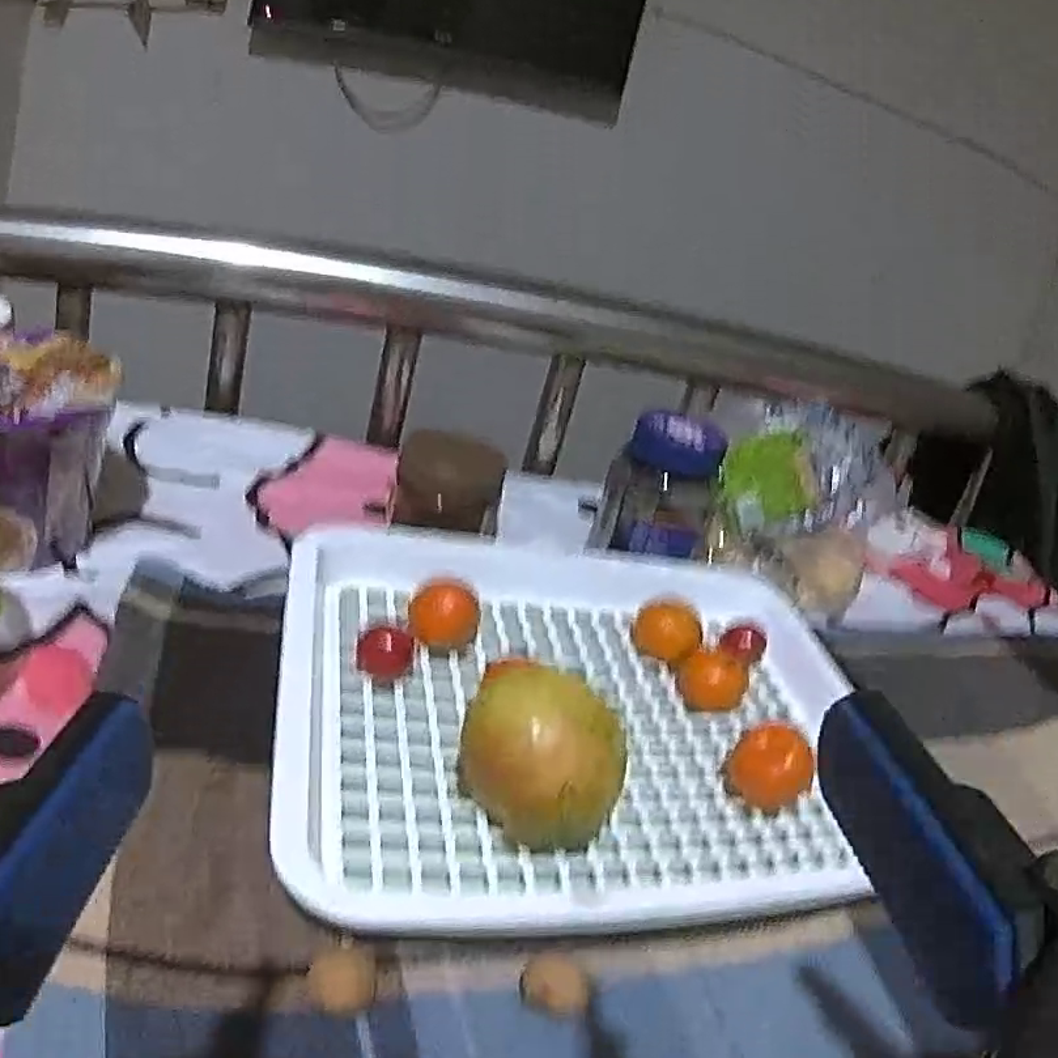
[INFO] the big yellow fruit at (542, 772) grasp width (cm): 6.9
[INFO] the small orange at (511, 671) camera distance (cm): 32.4
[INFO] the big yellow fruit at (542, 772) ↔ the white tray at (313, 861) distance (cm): 9.3
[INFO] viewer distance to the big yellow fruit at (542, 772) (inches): 11.4
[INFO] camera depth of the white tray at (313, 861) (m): 0.265
